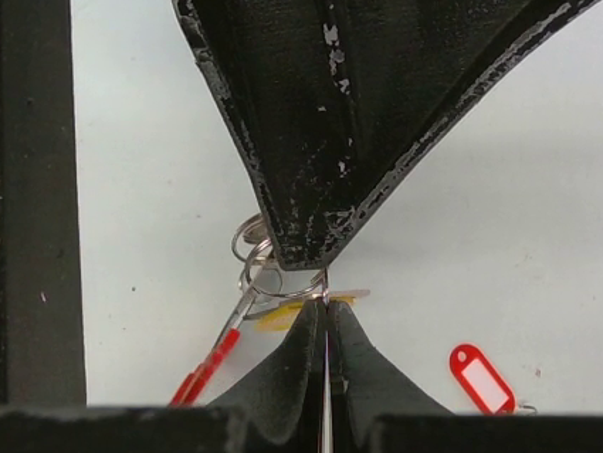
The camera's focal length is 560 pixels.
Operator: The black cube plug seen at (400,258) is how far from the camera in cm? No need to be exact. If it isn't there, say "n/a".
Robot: n/a
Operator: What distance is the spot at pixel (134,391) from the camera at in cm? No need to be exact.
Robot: 26 cm or so.
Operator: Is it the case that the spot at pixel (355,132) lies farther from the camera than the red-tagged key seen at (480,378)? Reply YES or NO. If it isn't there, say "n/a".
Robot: NO.
